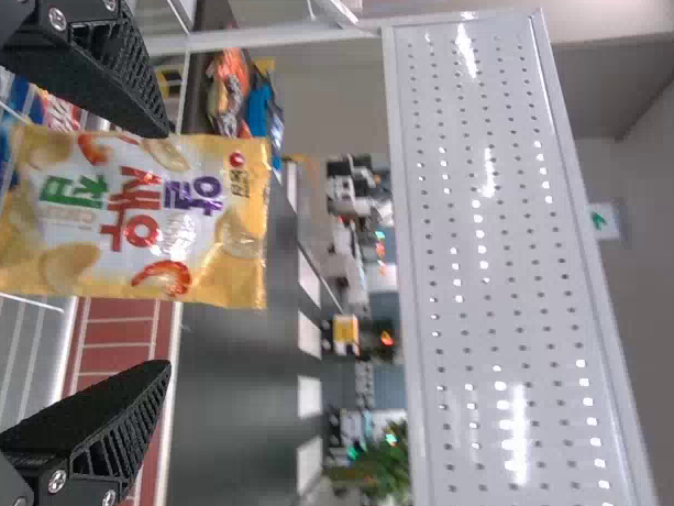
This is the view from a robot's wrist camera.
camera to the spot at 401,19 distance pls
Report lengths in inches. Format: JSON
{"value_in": 20.2}
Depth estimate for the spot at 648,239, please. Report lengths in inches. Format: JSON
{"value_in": 91.4}
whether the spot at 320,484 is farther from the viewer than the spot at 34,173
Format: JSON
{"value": true}
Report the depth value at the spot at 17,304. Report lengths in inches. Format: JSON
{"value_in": 15.6}
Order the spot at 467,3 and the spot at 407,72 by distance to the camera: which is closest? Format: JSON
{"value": "spot at 407,72"}
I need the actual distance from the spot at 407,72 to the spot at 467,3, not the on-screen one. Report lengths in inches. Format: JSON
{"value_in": 70.0}
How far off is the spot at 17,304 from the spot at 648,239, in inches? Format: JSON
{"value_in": 109.1}
